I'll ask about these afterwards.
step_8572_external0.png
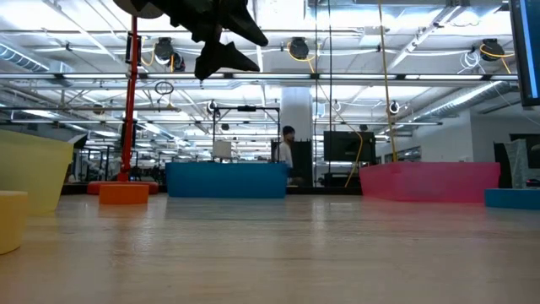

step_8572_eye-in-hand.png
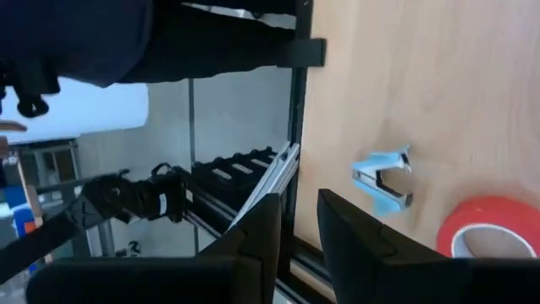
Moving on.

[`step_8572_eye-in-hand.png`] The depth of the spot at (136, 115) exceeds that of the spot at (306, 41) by 195 centimetres.
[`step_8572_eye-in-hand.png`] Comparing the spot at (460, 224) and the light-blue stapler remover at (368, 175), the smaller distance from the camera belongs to the spot at (460, 224).
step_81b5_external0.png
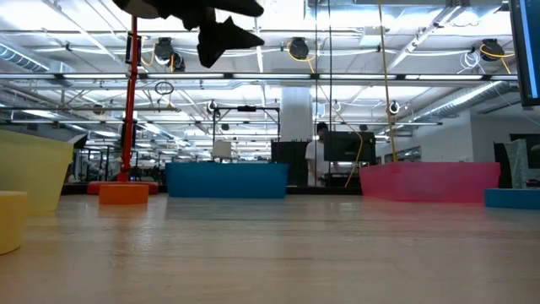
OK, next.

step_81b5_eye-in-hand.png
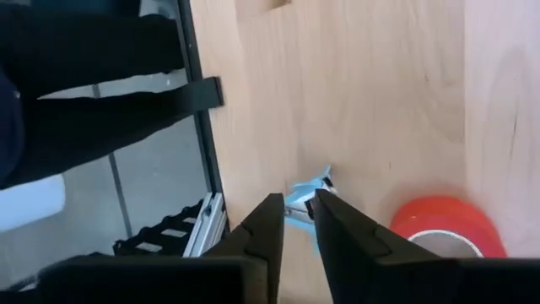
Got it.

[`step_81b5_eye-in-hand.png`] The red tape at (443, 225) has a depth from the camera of 14 centimetres.
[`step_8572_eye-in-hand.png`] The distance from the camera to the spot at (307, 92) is 27 centimetres.
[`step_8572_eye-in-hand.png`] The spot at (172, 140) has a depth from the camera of 211 centimetres.
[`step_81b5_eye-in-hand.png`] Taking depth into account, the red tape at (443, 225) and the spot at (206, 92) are 19 centimetres apart.
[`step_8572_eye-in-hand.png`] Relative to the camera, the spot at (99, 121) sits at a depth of 206 centimetres.
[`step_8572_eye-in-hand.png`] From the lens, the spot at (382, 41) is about 21 centimetres away.
